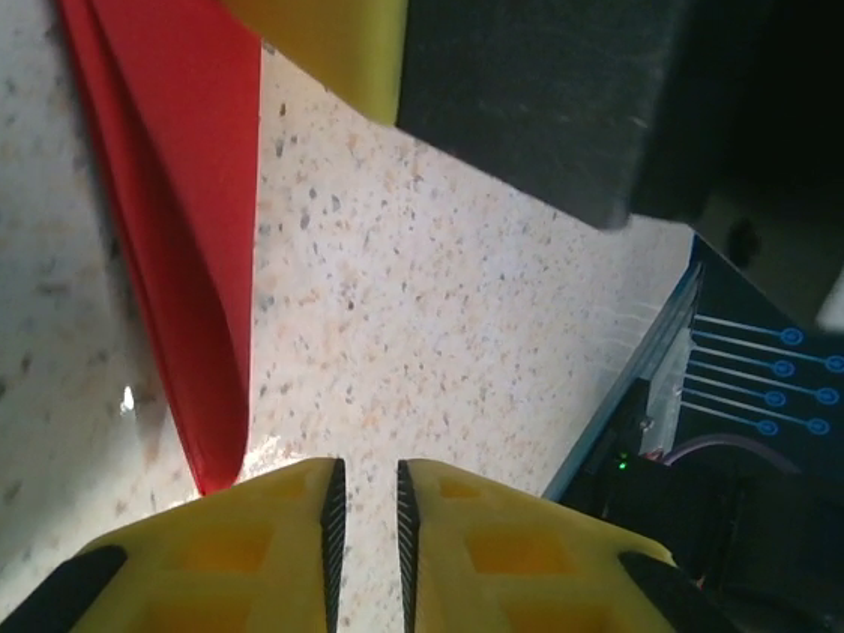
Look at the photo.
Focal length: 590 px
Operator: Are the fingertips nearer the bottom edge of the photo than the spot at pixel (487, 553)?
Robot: no
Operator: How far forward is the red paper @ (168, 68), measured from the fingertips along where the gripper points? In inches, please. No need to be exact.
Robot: 1in
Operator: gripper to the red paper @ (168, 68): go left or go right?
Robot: left
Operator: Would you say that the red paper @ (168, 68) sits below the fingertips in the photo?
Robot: no
